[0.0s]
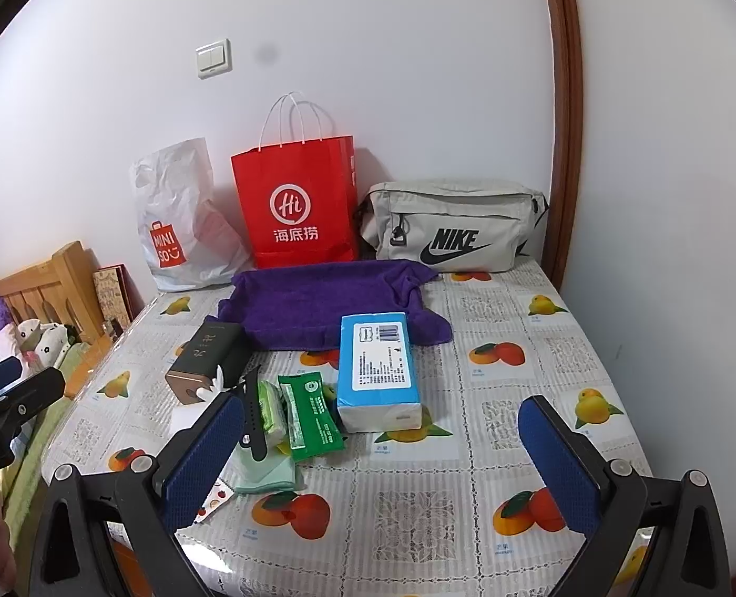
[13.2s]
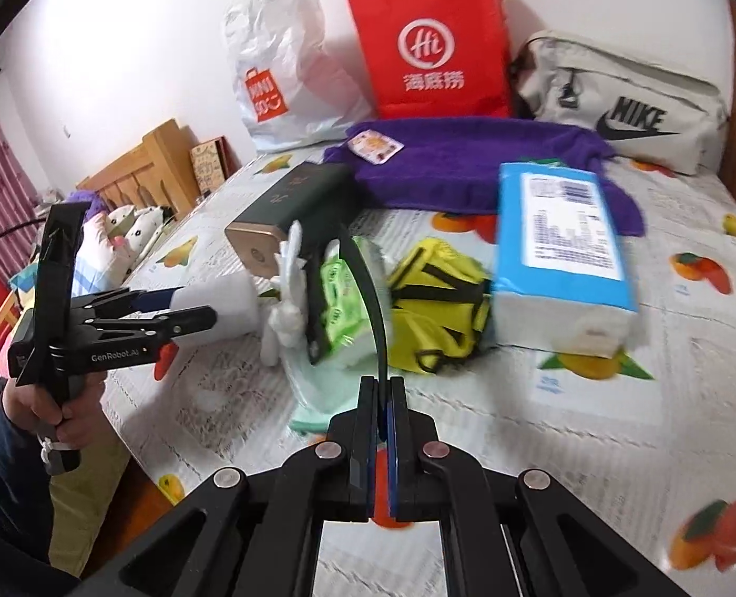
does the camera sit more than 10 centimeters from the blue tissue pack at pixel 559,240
Yes.
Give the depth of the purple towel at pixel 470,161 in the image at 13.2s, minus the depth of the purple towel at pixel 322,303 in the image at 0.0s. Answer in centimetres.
-20.5 centimeters.
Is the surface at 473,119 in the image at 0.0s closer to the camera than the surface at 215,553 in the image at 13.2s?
No.
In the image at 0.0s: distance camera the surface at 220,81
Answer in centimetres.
Approximately 57.6 centimeters.
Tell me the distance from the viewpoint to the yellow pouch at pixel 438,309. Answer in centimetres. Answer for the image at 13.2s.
Approximately 22.1 centimeters.
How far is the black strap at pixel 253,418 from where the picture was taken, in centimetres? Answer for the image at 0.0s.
Approximately 31.7 centimeters.
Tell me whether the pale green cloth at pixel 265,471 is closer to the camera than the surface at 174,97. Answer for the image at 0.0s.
Yes.
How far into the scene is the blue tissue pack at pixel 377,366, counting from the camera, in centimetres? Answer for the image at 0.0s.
Approximately 37.0 centimeters.
